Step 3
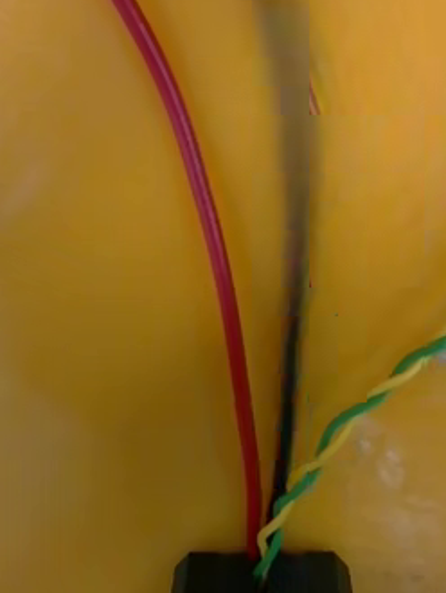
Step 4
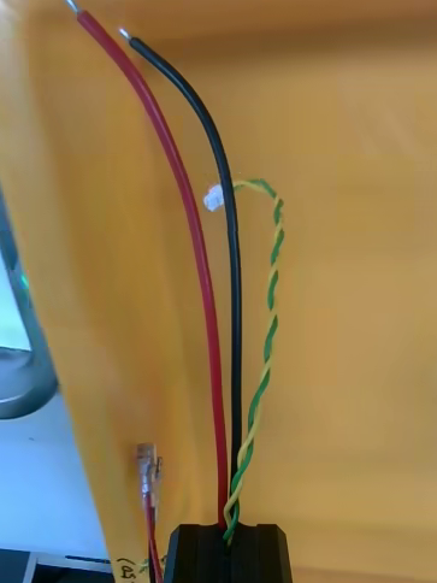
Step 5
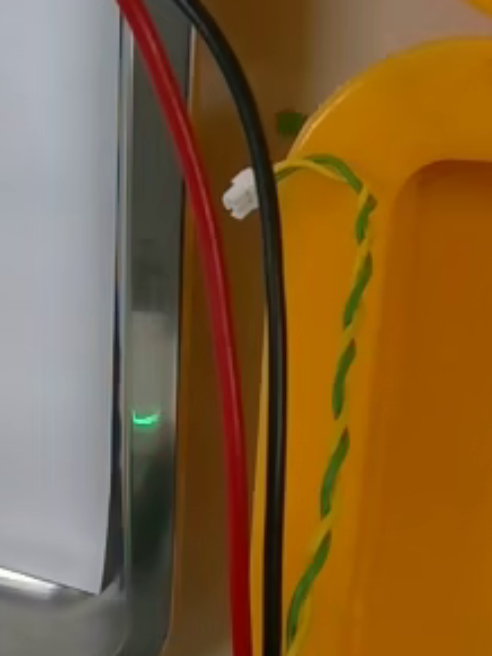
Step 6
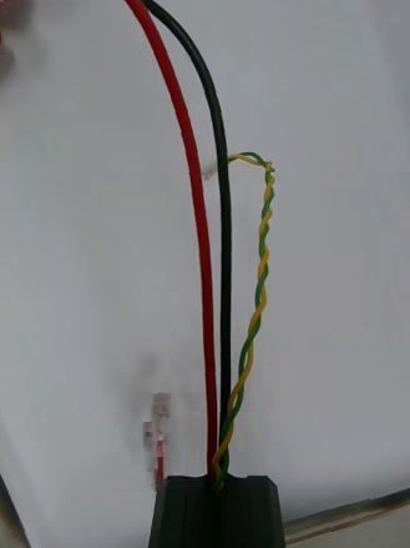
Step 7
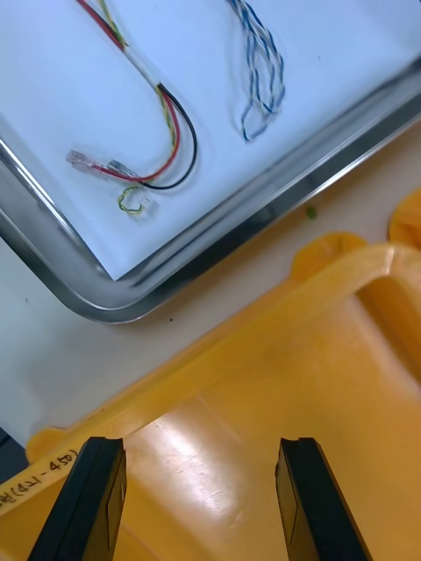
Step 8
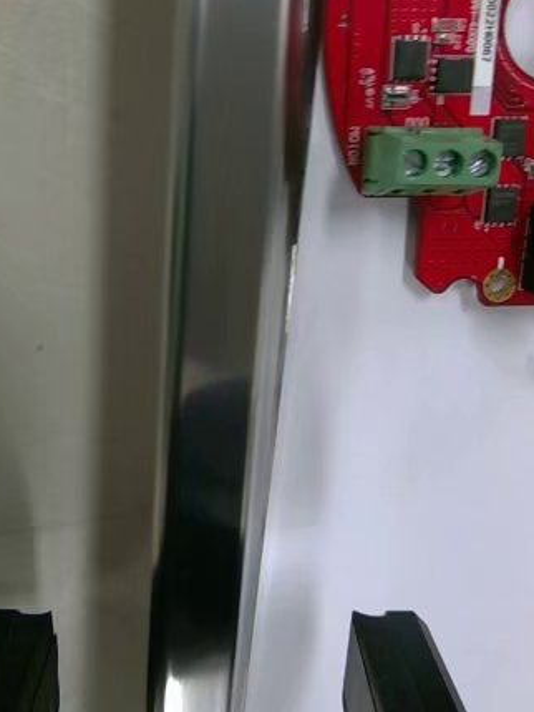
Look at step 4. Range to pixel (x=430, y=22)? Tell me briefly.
Around 14.4 cm.

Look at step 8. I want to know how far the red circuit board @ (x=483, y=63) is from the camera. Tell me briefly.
Estimated at 10.2 cm.

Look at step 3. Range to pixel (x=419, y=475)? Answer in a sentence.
The camera is 9.5 cm from pixel (x=419, y=475).

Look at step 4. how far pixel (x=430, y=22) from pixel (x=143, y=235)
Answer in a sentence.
My estimate is 11.8 cm.

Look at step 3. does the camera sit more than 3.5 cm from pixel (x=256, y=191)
yes

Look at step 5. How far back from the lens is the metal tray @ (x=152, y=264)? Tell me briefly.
Approximately 18.3 cm.

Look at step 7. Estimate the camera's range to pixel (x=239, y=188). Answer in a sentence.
I'd estimate 19.8 cm.

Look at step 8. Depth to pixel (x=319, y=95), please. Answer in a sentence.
It's 10.1 cm away.

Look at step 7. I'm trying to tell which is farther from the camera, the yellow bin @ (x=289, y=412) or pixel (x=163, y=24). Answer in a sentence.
I'd go with the yellow bin @ (x=289, y=412).

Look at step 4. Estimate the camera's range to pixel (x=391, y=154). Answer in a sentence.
The depth is 16.4 cm.

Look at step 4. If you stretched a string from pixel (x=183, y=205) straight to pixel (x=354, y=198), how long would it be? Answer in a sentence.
They're about 6.4 cm apart.

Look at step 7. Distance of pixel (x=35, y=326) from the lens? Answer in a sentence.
It's roughly 24.2 cm from the lens.

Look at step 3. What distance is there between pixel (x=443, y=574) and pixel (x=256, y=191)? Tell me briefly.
Approximately 6.4 cm.

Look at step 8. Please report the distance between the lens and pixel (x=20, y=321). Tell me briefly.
Estimated at 9.6 cm.

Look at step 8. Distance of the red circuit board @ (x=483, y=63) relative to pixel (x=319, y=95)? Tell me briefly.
Estimated: 2.6 cm.

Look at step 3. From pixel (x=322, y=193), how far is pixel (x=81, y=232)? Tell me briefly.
About 2.8 cm, straight-line.

